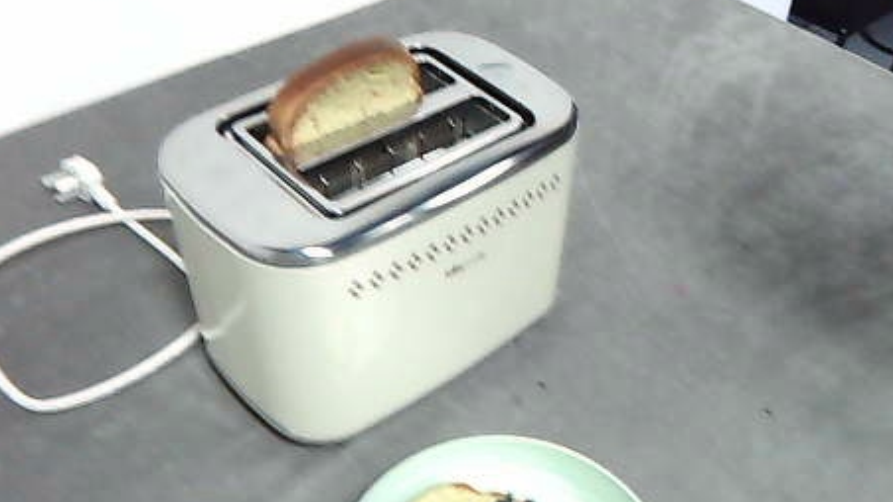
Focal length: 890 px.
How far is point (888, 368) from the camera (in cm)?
68.1
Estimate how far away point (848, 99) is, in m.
0.935
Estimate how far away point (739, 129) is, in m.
0.885
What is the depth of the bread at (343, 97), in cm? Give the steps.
Actual span: about 9.8 cm
Edge pixels: (269, 133), (416, 64)
Apparent span = sqrt((416 - 269)^2 + (133 - 64)^2) = 162 px
Depth = focal length * actual span / apparent span = 890 * 9.8 / 162 = 53.8 cm
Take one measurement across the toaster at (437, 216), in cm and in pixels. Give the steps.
Actual span: about 25.2 cm
Edge pixels: (193, 300), (571, 170)
Apparent span = sqrt((571 - 193)^2 + (300 - 170)^2) = 400 px
